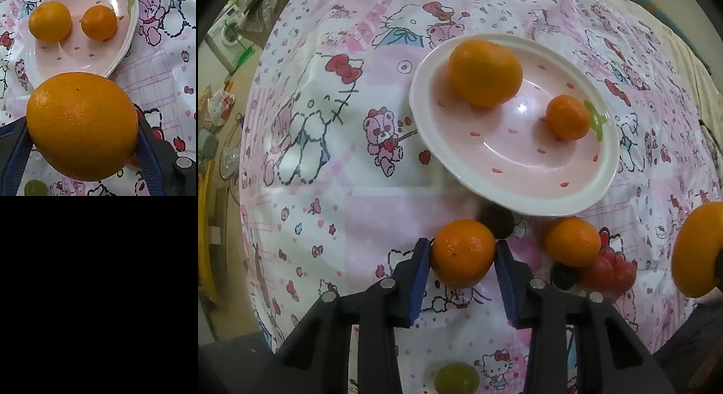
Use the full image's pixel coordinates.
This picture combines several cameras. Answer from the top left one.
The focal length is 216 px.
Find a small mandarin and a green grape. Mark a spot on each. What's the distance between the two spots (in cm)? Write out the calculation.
Small mandarin: pixel (99, 23), depth ≈ 24.2 cm
Green grape: pixel (35, 190), depth ≈ 23.9 cm
Gap across the image ≈ 22.3 cm
Depth gap = 24.2 − 23.9 = 0.3 cm
Straight-line distance = √(gap across the image² + depth gap²) = √(22.3² + 0.3²) = 22.3 cm
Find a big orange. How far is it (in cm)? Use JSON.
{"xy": [82, 124], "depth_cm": 9.1}
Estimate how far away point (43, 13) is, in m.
0.286
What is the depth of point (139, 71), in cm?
21.3
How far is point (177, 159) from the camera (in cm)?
7.5
